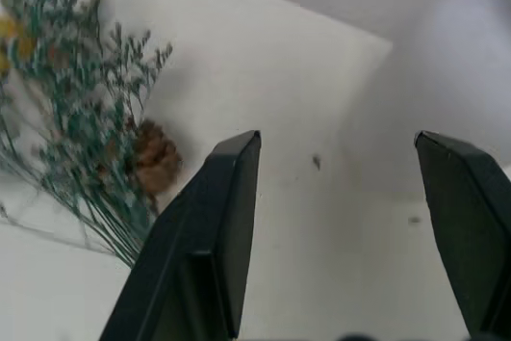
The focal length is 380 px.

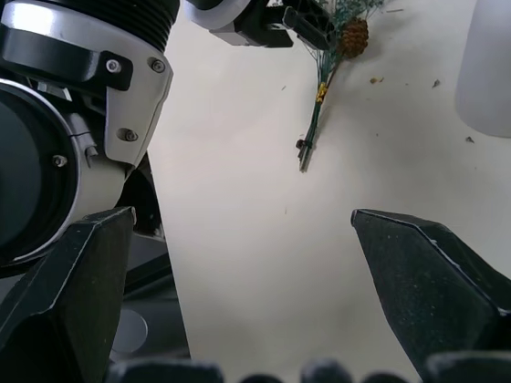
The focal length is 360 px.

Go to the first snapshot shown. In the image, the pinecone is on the left.
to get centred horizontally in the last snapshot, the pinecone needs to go left.
